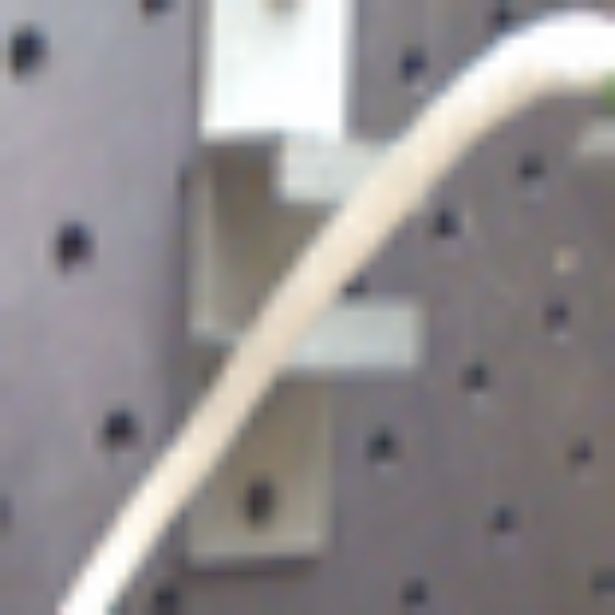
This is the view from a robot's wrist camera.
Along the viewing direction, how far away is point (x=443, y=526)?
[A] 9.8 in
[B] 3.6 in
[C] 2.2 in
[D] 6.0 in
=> A
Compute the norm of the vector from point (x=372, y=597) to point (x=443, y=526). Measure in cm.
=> 2.0 cm
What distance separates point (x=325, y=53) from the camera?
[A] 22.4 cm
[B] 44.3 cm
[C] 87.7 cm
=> A
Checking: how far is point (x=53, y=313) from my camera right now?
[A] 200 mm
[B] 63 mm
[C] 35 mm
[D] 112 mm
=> A
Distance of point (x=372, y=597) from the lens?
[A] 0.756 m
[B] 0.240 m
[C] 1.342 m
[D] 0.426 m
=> B
